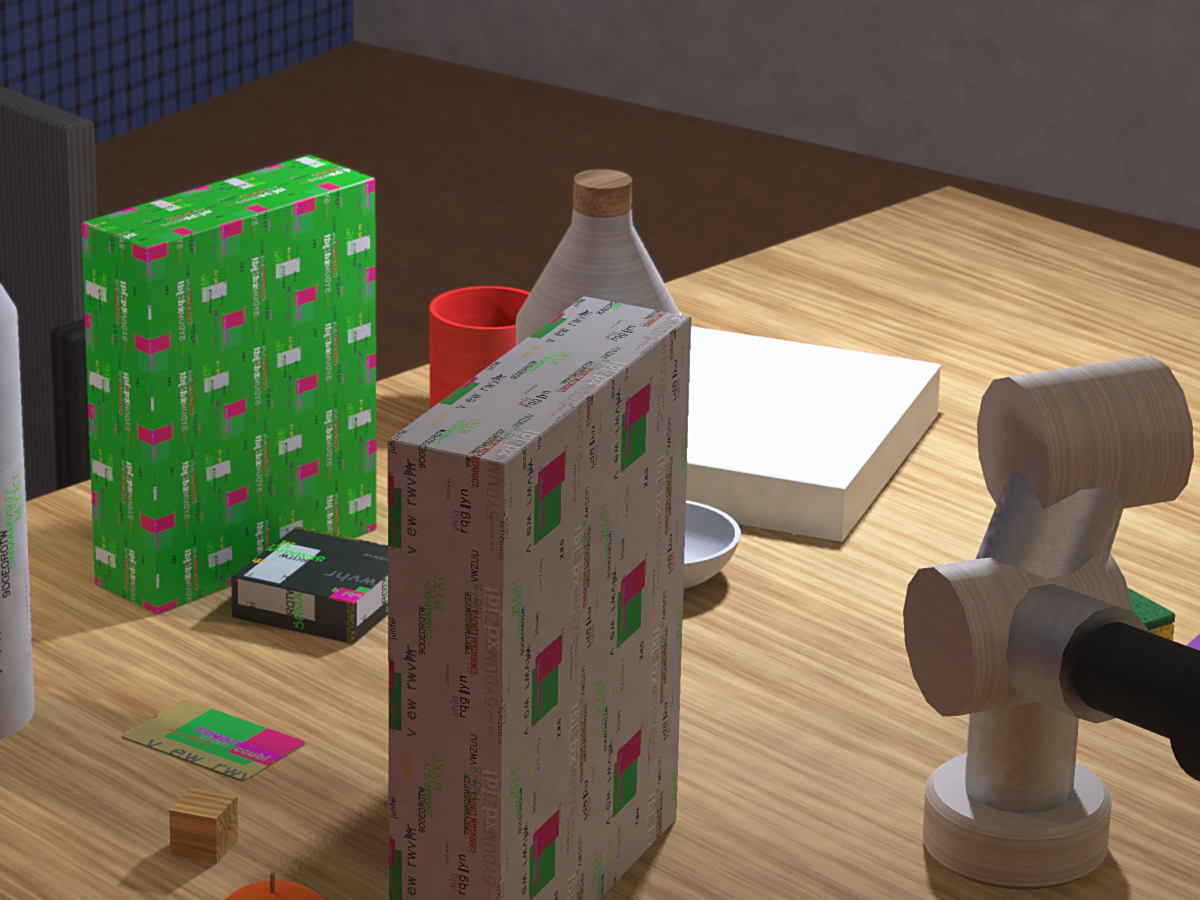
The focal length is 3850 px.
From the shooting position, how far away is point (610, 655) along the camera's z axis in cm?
188.2

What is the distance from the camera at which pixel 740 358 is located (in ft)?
8.203

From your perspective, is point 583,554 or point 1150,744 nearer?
point 583,554

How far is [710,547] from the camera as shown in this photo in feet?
7.518

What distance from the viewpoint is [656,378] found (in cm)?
186.9

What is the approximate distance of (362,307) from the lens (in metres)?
2.267

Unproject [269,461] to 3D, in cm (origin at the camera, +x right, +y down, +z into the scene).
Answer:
(-19.3, 0.7, 224.8)

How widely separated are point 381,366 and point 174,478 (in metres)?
2.782

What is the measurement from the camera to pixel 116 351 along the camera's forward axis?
217.5 cm

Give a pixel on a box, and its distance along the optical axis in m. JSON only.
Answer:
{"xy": [315, 585], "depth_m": 2.197}

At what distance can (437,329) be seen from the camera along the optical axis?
2432mm

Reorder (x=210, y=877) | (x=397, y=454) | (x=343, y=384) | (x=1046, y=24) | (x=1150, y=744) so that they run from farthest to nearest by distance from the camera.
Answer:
1. (x=1046, y=24)
2. (x=343, y=384)
3. (x=1150, y=744)
4. (x=210, y=877)
5. (x=397, y=454)

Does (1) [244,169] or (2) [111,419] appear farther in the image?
(1) [244,169]

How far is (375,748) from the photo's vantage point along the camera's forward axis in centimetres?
207.4

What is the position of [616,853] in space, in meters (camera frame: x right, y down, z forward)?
(0.008, 0.203, 1.939)

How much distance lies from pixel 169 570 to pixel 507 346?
0.310 meters

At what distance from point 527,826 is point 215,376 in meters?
0.468

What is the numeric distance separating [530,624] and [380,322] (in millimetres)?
3351

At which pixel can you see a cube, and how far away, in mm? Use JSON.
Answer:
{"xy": [203, 825], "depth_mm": 1950}
